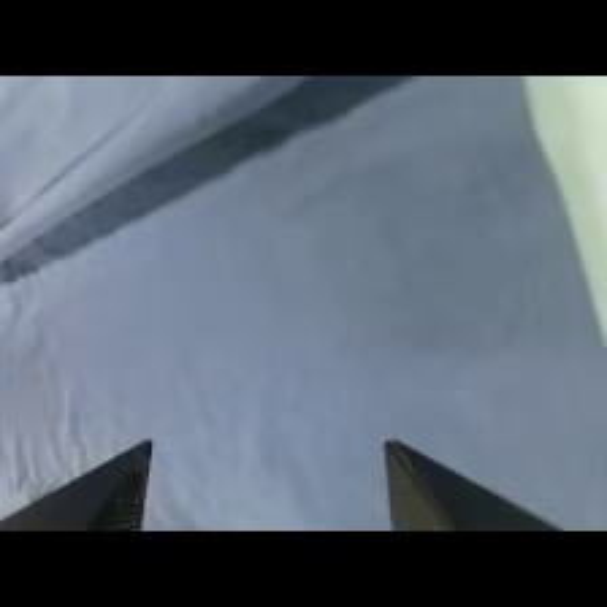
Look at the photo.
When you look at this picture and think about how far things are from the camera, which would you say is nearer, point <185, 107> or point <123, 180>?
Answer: point <185, 107>
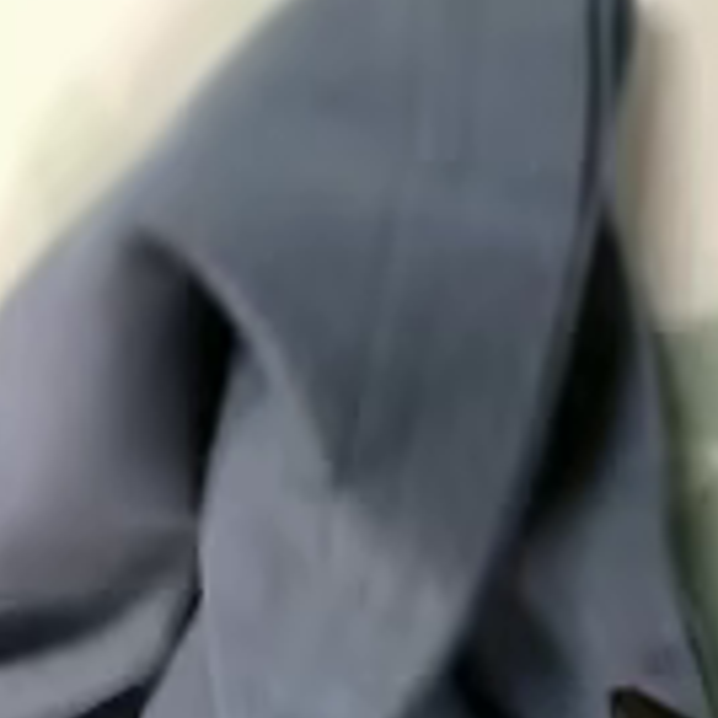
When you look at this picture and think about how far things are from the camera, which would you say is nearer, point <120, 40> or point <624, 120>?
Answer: point <624, 120>
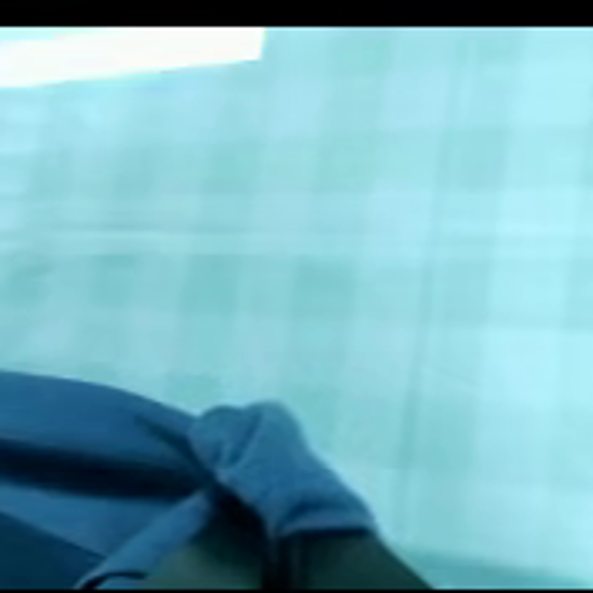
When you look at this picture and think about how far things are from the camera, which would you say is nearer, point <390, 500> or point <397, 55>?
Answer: point <390, 500>
